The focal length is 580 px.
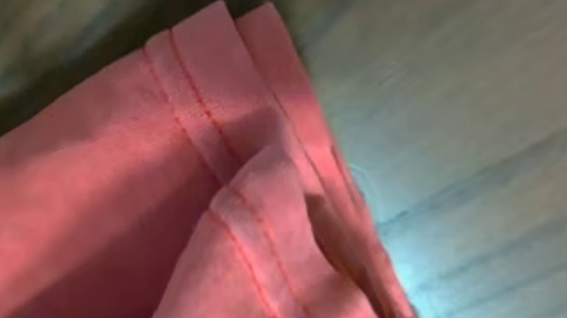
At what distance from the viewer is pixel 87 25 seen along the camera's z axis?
0.424 feet

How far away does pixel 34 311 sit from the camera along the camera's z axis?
14.6 cm

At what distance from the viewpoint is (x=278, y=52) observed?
12.8 cm

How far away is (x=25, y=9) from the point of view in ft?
0.414

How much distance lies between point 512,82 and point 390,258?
53 millimetres

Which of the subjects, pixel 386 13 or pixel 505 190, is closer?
pixel 386 13

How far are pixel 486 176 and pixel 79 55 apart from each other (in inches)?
4.18

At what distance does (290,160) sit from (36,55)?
0.064 metres

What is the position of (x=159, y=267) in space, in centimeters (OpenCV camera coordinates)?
(-3.3, 2.8, 14.7)

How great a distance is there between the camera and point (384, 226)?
158 millimetres

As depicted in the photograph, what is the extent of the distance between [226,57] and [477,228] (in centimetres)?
8.4

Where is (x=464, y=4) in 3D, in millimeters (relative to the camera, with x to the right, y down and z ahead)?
(40, -35, 142)

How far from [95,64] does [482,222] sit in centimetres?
10.8

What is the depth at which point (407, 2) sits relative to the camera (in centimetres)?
13.9

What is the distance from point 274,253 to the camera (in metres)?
0.136

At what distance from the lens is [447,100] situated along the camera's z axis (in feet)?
0.488

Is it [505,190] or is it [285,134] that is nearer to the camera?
[285,134]

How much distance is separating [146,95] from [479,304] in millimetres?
111

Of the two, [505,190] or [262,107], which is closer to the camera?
[262,107]

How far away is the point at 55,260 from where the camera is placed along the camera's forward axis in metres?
0.141

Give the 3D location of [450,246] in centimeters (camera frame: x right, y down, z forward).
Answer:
(4.4, 2.4, 16.3)
